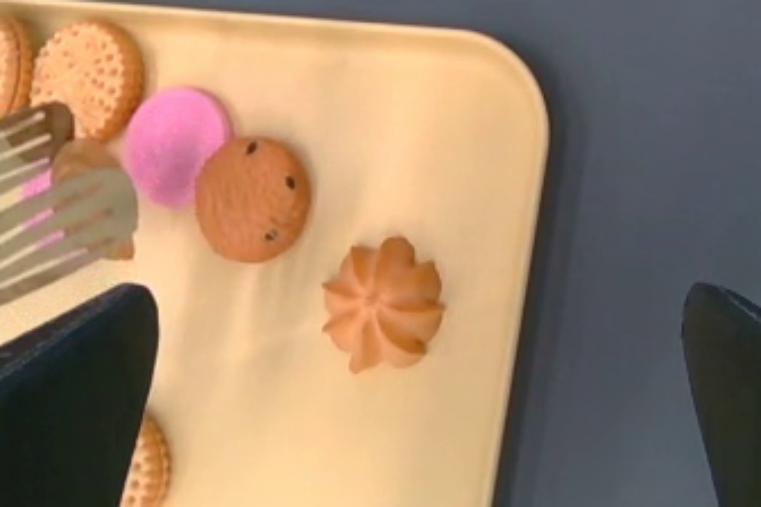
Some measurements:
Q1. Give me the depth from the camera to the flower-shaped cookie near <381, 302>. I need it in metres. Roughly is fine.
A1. around 0.29 metres

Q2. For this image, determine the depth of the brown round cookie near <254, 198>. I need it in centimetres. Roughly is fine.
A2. around 30 centimetres

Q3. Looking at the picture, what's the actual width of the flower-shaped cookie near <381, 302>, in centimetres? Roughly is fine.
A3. around 4 centimetres

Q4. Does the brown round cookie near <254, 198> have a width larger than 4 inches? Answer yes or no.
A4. no

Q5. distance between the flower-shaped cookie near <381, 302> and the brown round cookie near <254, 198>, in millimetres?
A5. around 58 millimetres

